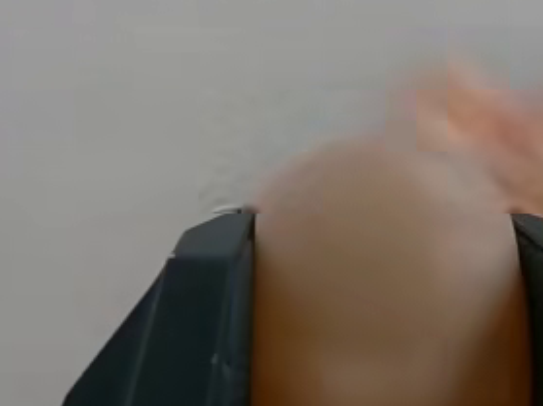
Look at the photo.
Can you estimate how far pixel x=213, y=370 is from the held egg located at x=380, y=346?
Answer:
Approximately 0.9 in.
What's the distance to the held egg located at x=380, y=346 from the camera position?
Answer:
Approximately 3.2 in.
What is the depth value of pixel x=442, y=368?
Answer:
Approximately 3.2 in.
For this image, determine the depth of pixel x=390, y=193.
Answer:
Approximately 3.4 in.
Distance from camera to pixel x=252, y=230 minus distance to pixel x=213, y=370: what is it?
Answer:
Approximately 0.9 in.
Quick one: depth of pixel x=444, y=393?
Answer:
Approximately 3.2 in.
How far is pixel x=275, y=319 from where the picture was taken?
Answer:
Approximately 3.4 in.
